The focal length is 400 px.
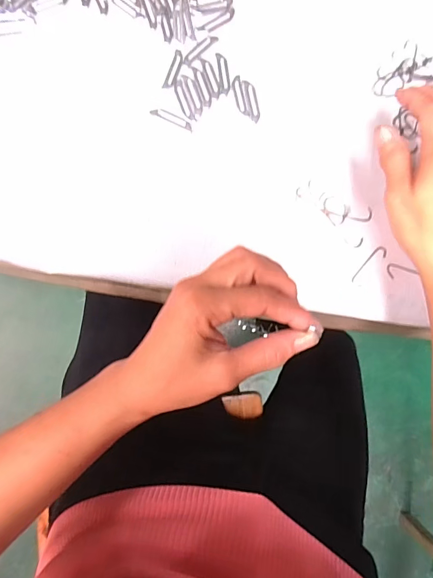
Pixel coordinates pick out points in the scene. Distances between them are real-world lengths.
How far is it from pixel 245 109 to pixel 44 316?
0.934m

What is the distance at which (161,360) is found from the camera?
235 mm

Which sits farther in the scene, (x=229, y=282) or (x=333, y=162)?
(x=333, y=162)

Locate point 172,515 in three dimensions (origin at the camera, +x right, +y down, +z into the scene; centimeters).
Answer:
(-3.4, 17.6, 30.9)

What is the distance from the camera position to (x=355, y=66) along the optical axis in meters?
0.365

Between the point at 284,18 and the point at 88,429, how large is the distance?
38.1 cm

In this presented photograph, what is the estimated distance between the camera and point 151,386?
23.7 centimetres

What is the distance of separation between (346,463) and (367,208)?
0.299 metres

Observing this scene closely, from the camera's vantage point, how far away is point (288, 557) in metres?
0.300

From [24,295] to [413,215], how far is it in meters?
1.065

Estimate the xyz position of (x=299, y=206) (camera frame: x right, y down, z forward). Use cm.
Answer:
(7.5, -7.4, 35.5)

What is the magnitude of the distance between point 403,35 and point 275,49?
120 millimetres

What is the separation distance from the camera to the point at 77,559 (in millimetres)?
305

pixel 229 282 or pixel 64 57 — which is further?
pixel 64 57

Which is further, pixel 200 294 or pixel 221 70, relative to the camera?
pixel 221 70

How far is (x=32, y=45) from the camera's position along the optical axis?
13.71 inches

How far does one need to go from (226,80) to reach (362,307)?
9.32 inches

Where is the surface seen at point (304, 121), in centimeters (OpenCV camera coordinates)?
(7.9, -15.1, 35.8)

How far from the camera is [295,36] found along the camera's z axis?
363mm

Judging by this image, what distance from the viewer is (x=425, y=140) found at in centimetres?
27.0

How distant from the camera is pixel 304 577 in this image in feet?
0.982
